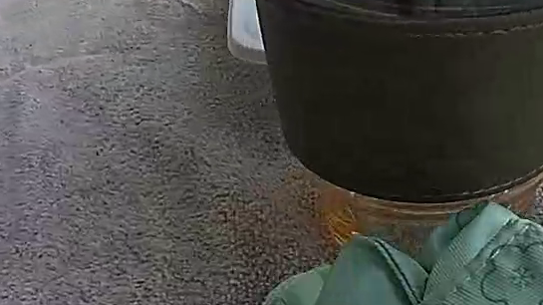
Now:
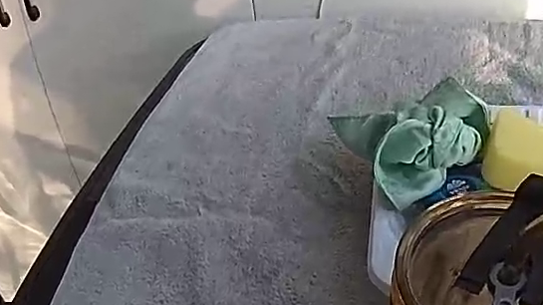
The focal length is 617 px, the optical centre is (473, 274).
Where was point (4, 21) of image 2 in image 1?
out of view
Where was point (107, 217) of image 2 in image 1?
out of view
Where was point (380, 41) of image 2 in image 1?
out of view
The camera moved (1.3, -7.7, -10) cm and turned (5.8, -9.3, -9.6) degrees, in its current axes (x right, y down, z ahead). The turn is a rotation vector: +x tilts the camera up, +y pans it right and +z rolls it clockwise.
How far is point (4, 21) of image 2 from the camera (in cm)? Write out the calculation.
Match in image 1: out of view, so can't triangulate
Depth ≈ 66.9 cm
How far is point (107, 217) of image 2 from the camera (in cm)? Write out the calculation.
Match in image 1: out of view, so can't triangulate
Depth ≈ 40.4 cm
